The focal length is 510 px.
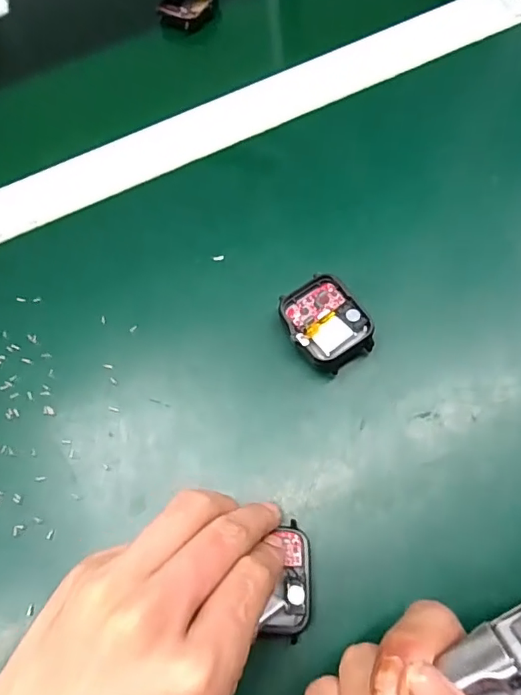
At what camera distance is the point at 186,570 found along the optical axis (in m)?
0.171

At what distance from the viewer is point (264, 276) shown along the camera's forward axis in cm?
29.5

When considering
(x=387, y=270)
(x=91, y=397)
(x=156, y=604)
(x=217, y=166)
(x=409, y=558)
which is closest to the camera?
(x=156, y=604)

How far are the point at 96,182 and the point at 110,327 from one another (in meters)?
0.103

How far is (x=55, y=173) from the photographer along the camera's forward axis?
326mm

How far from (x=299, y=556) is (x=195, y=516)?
6.4cm

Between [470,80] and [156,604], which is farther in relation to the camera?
[470,80]

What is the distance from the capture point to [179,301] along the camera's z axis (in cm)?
29.1

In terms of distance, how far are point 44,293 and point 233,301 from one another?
11.0 cm

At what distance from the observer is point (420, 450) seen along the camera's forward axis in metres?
0.258

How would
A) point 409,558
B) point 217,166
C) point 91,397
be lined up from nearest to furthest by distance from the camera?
1. point 409,558
2. point 91,397
3. point 217,166

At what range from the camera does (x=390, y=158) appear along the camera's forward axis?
0.328m

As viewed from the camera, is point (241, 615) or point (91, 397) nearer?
point (241, 615)

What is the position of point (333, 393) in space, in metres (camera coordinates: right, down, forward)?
(0.038, 0.024, 0.269)

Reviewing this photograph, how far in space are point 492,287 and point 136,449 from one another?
21.5 centimetres

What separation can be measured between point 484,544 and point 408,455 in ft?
0.167

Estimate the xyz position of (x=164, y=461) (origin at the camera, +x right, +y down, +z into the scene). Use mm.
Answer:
(-49, 57, 258)

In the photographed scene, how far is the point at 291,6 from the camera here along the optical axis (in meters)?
0.807

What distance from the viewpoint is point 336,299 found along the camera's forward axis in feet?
0.881

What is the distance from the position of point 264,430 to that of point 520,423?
5.05 inches

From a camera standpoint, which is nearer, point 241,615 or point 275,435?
point 241,615

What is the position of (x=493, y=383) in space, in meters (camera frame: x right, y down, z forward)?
(0.120, 0.019, 0.268)

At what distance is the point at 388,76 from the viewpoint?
0.347 m
